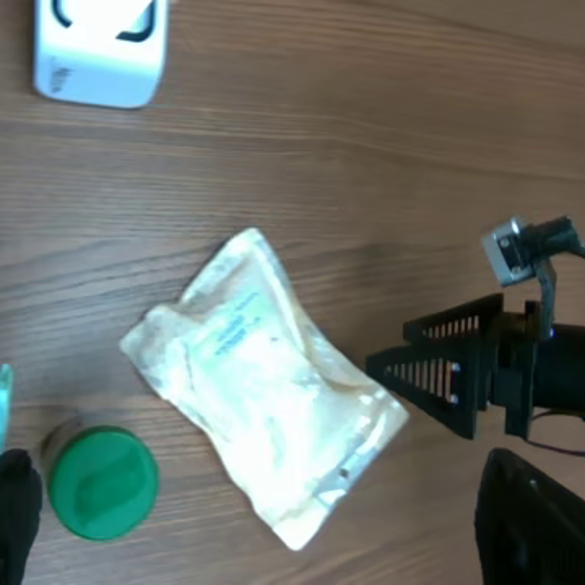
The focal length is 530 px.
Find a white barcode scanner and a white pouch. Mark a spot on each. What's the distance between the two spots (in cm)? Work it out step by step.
White barcode scanner: at (101, 38), depth ≈ 36.6 cm
White pouch: at (231, 355), depth ≈ 41.6 cm
Gap across the image ≈ 24.4 cm
Depth gap = 41.6 - 36.6 = 5.0 cm
Straight-line distance = √(gap across the image² + depth gap²) = √(24.4² + 5.0²) = 24.9 cm
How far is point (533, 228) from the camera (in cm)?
32.6
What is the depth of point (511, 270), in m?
0.329
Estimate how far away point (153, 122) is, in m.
0.443
